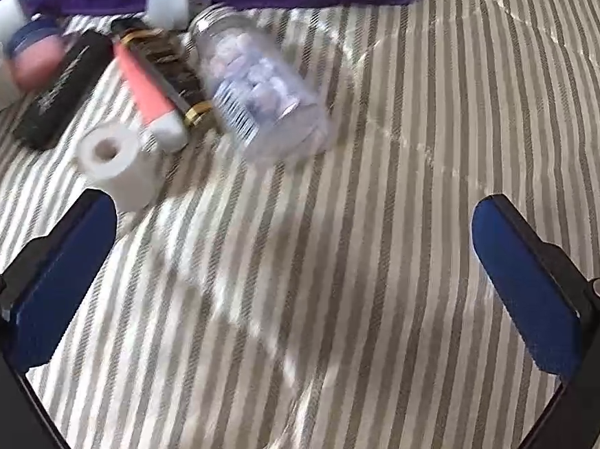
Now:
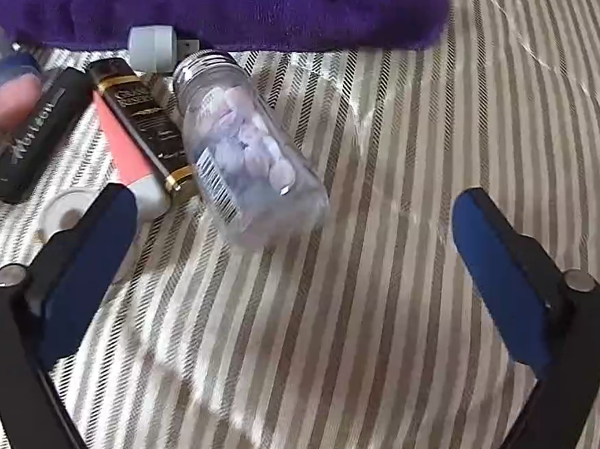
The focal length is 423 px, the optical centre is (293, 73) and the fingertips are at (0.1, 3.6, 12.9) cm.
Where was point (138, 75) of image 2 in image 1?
[157, 31]
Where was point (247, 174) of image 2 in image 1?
[255, 109]
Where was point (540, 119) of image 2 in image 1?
[513, 64]
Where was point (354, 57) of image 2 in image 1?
[347, 12]
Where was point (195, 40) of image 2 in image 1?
[207, 0]
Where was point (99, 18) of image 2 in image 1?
out of view
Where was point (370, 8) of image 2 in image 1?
out of view
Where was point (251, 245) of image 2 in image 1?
[264, 165]
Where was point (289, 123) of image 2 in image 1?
[293, 66]
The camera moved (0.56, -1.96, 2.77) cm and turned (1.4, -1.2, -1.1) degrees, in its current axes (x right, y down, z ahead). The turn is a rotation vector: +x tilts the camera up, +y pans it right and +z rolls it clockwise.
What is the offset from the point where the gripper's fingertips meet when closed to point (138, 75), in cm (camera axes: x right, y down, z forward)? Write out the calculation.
In image 1: (157, 31)
Lens distortion: small
Without the rotation = (157, 31) rotated by (-1.4, 1.2, 1.1) degrees = (168, 39)
Disparity in y = 39 - 75 = -36 px
Pixels from centre = 39 - 73 = -34 px
Depth = (focal length × move down - pixels from centre × move ahead) / disparity = (423 × (-1.96) - (-34) × 2.77) / (-36) = (-829.08 - (-94.18)) / (-36) = -734.9 / (-36) = 20.4 cm
Right of the camera ≈ -7.9 cm
Down from the camera ≈ 0.1 cm
From the fingertips = (right, down, depth) - fingertips = (-7.9, 0.1, 20.4) - (0.1, 3.6, 12.9) = (-8.0, -3.5, 7.5) cm
Would the fingertips close on that exact spot? no
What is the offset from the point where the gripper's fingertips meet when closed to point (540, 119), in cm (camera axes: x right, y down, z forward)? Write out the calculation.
In image 1: (513, 64)
Lens distortion: too large to triangulate
Depth ≈ 17.0 cm
Right of the camera ≈ 11.3 cm
Down from the camera ≈ 2.1 cm
From the fingertips = (right, down, depth) - fingertips = (11.3, 2.1, 17.0) - (0.1, 3.6, 12.9) = (11.2, -1.5, 4.1) cm
Would the fingertips close on that exact spot? no
